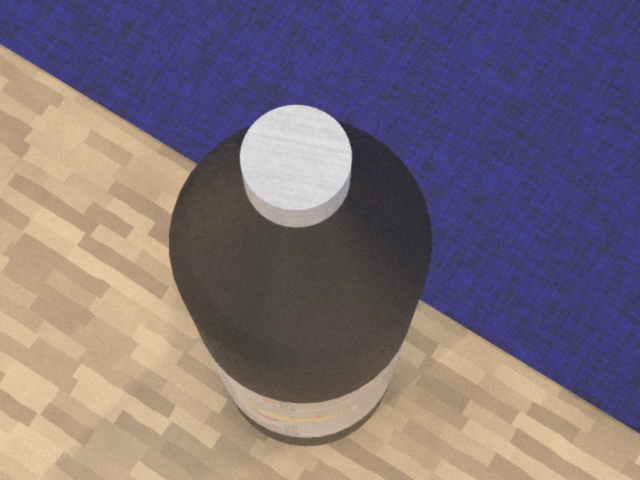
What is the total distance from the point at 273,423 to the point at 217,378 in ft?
0.286

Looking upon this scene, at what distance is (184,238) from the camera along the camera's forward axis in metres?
0.374

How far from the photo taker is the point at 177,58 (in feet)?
5.308

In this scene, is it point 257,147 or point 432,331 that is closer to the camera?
point 257,147

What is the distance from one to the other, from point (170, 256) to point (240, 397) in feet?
0.437

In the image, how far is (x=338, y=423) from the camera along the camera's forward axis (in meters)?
0.529

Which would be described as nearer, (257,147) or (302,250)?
(257,147)

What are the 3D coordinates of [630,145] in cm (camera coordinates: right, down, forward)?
(42.3, -12.9, 158.2)

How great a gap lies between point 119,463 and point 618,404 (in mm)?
1017

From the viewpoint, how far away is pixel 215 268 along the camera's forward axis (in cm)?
35.9

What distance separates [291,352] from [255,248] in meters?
0.045

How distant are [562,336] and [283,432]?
3.327ft

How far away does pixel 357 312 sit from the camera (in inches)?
14.24

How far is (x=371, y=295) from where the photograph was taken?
36.1cm

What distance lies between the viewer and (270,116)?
0.315 metres

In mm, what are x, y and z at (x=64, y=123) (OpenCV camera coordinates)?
(-143, -65, 648)

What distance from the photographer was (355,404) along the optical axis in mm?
491

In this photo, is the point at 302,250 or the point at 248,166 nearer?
the point at 248,166

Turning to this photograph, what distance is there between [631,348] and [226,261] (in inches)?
48.73

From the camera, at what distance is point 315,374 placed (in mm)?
387

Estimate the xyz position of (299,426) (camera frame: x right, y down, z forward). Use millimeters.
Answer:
(-9, 83, 519)

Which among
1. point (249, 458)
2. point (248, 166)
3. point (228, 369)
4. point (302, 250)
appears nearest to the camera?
point (248, 166)

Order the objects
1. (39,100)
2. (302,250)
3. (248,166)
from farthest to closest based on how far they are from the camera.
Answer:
(39,100) > (302,250) > (248,166)
